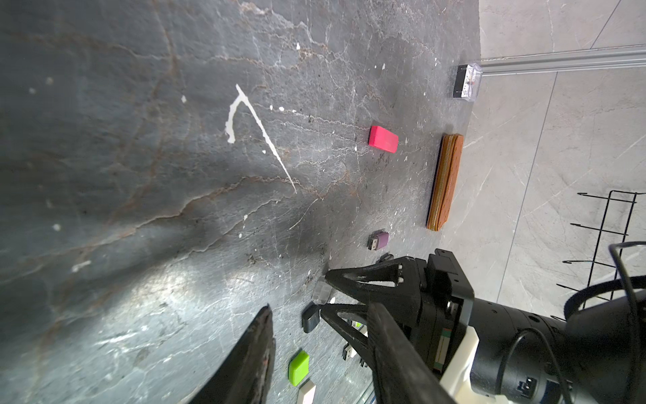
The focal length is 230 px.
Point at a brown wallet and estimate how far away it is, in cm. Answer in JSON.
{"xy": [452, 140], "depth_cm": 44.0}
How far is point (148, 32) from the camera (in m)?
0.077
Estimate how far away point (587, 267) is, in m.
0.576
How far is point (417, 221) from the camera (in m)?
0.434
